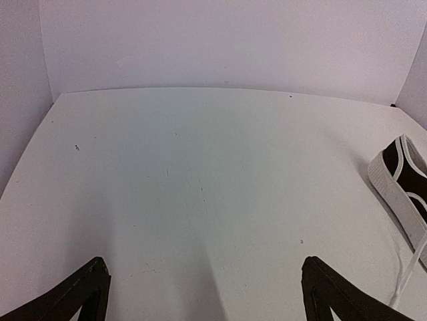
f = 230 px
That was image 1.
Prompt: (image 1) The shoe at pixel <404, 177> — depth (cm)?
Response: 23.3 cm

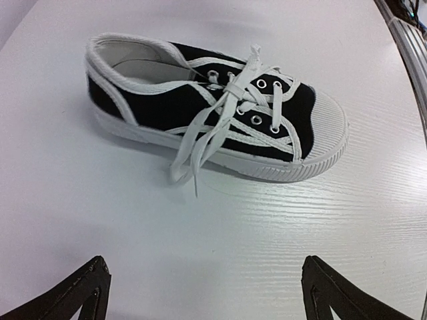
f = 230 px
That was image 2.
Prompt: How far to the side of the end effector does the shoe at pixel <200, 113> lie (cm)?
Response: 0.5 cm to the left

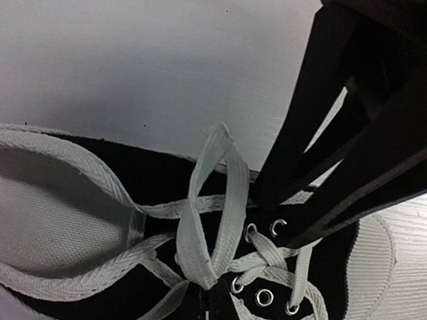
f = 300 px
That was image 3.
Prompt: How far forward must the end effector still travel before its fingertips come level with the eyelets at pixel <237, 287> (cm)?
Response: 1.5 cm

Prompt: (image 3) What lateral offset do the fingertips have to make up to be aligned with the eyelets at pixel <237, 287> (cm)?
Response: 1.2 cm to the right

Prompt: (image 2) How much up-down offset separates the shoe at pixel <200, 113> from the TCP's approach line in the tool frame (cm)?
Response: 4.6 cm up

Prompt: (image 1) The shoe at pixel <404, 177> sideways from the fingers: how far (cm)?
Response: 27.5 cm to the right

